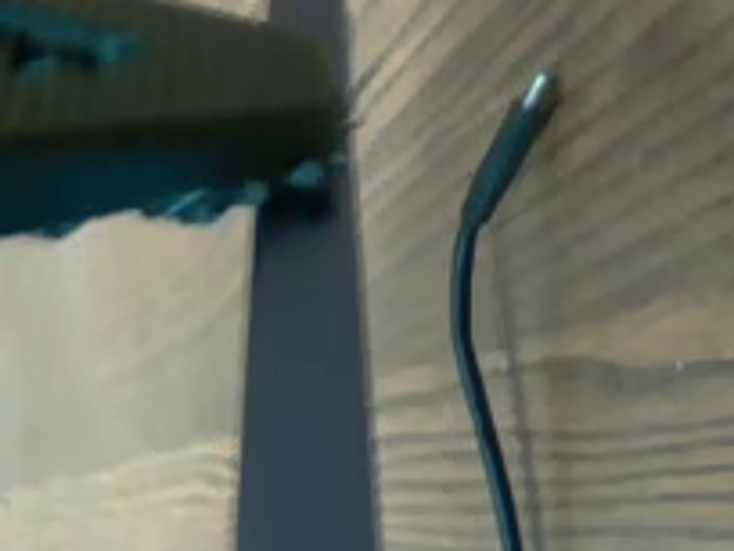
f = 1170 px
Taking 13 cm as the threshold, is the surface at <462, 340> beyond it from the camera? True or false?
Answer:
true
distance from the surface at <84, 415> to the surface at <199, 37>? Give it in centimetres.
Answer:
49.2
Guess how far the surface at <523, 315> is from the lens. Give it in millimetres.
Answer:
253
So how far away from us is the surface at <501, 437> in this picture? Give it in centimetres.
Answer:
26.2
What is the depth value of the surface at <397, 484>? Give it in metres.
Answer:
0.304
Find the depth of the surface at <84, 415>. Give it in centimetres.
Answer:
55.8
